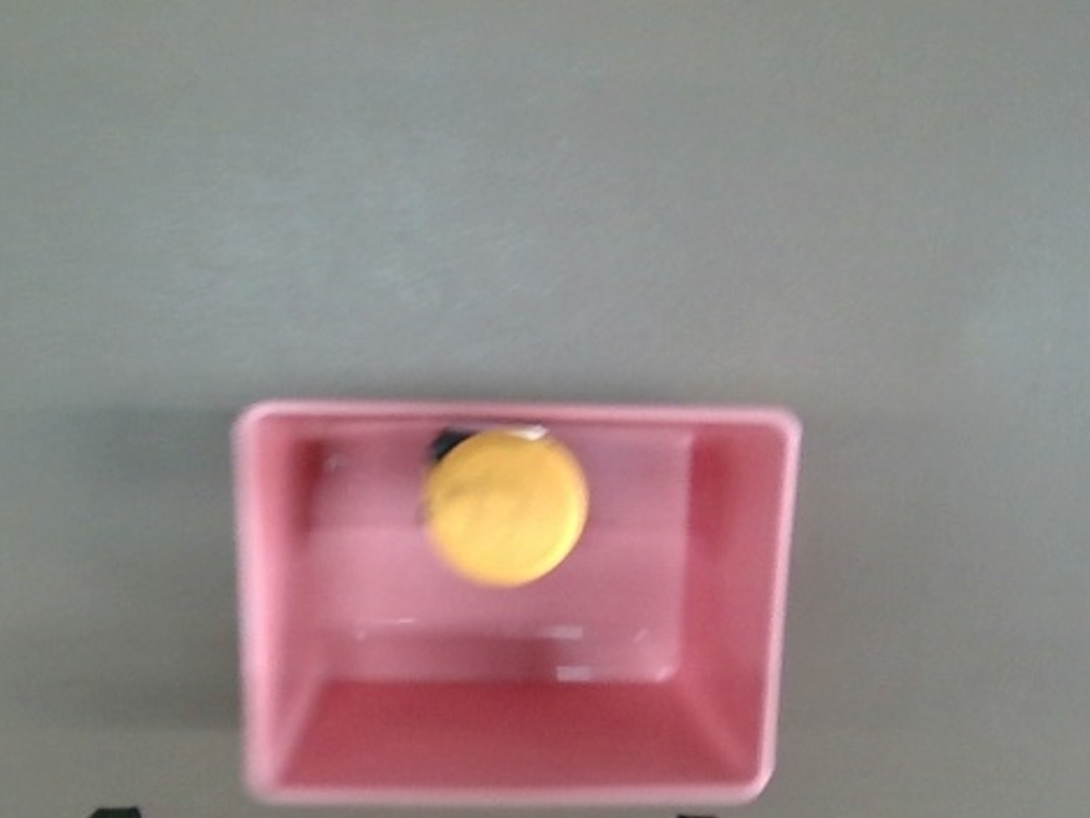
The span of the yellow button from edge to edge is 1.6 inches.
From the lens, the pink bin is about 10.2 inches away.
